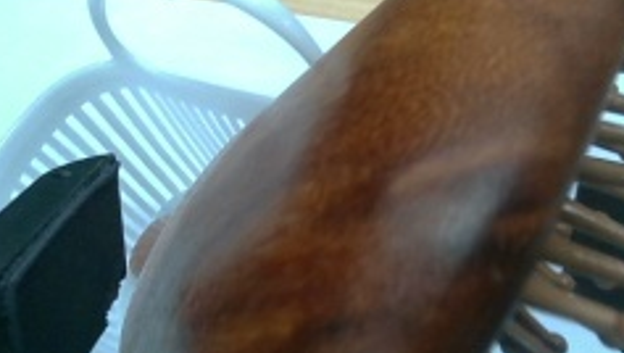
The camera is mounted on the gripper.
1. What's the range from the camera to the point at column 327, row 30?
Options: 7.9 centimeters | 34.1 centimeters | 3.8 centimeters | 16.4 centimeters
34.1 centimeters
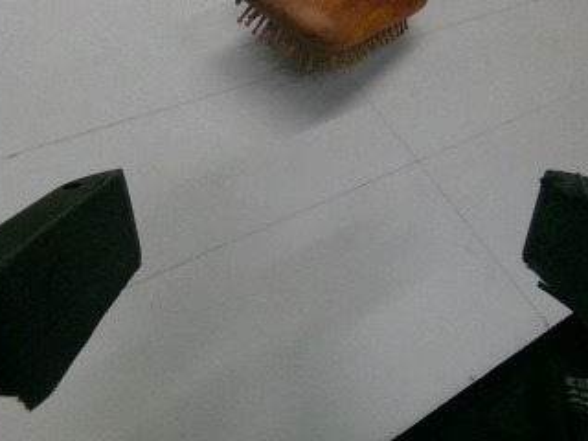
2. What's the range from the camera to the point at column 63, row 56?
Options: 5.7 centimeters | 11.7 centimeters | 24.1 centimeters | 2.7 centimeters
24.1 centimeters
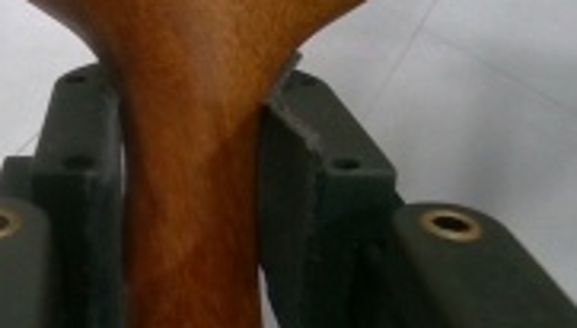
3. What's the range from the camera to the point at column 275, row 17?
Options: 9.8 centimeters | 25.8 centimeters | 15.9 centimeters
9.8 centimeters
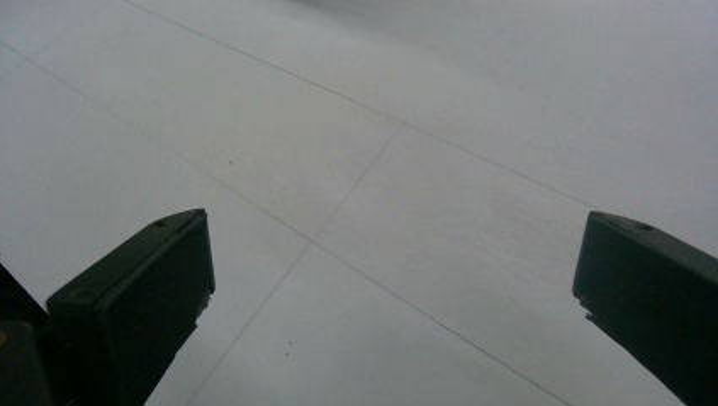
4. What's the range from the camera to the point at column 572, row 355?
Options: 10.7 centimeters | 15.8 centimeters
15.8 centimeters
